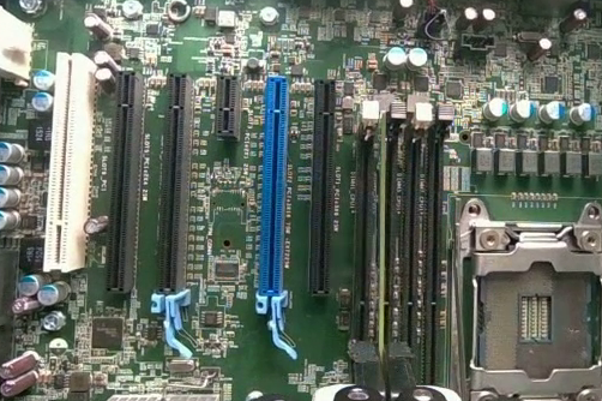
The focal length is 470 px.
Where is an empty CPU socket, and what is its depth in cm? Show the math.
Position in the image: (533, 304)
Edges: (533, 378), (539, 263)
Span in the image = √((539 - 533)² + (378 - 263)²) = 115 px
Real span ≈ 5.1 cm
Depth = focal length · real span / span in the image = 470 · 5.1 / 115 = 20.8 cm
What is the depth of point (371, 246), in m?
0.205
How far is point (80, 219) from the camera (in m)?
0.192
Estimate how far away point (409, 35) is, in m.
0.215
